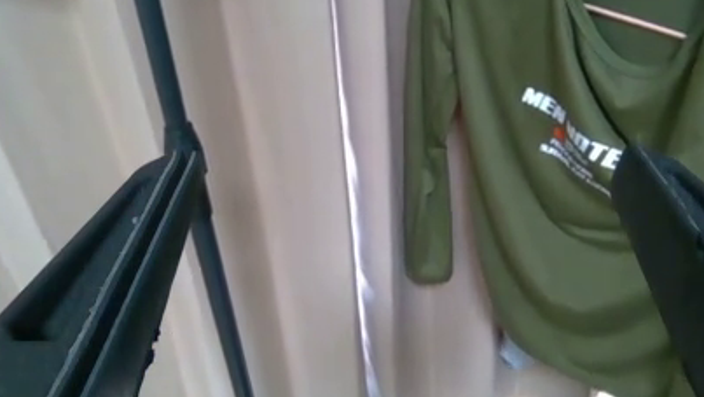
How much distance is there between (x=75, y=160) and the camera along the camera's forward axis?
28.57 inches

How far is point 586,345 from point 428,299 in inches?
11.56

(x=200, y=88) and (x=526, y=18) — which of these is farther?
(x=200, y=88)

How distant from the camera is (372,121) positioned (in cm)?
70.0

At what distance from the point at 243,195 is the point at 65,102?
254 mm

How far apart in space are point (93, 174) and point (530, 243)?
0.561 meters

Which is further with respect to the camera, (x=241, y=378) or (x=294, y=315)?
(x=294, y=315)

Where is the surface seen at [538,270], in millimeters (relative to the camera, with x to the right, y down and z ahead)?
(229, 88, 703)

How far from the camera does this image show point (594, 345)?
705 millimetres

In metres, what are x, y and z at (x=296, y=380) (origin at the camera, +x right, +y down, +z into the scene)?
(-0.104, 0.333, 1.058)

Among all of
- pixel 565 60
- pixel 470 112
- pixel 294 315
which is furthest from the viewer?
pixel 294 315

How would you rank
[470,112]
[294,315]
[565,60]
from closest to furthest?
[565,60] < [470,112] < [294,315]

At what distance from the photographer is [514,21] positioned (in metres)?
0.585

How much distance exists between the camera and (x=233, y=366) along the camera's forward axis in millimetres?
681

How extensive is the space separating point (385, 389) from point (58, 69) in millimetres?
710

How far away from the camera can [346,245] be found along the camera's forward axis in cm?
82.2

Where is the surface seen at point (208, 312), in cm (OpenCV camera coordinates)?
(-21.6, 17.0, 86.7)

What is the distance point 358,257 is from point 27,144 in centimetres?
45.1

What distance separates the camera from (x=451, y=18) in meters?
0.636

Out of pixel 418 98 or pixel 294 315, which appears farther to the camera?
pixel 294 315

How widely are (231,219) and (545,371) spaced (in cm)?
67.3

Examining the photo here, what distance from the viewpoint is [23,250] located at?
781mm

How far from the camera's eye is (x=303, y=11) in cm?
63.9
